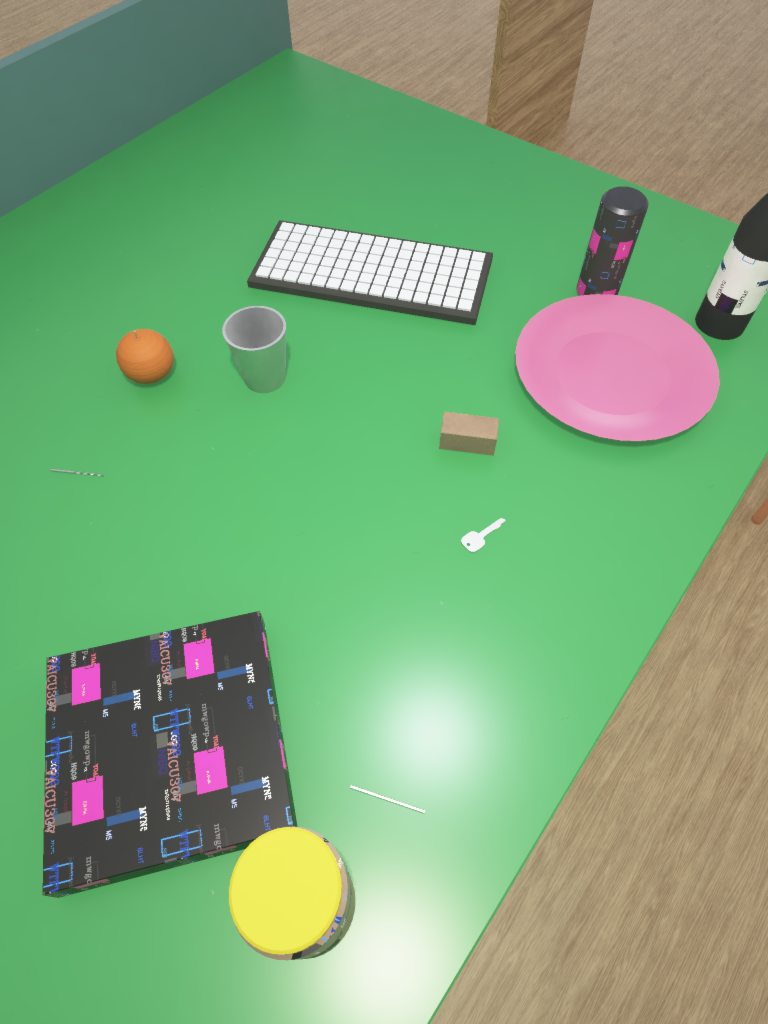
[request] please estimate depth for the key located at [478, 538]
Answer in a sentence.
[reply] As far as I can tell, the key located at [478, 538] is 0.707 metres from the camera.
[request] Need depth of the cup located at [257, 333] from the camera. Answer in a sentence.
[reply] Seen from the camera, the cup located at [257, 333] lies at a depth of 0.807 metres.
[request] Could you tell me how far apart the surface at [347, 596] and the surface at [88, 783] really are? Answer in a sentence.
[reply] Measured point to point, the surface at [347, 596] and the surface at [88, 783] are 0.270 metres apart.
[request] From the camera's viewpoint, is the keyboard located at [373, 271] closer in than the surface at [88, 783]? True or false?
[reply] false
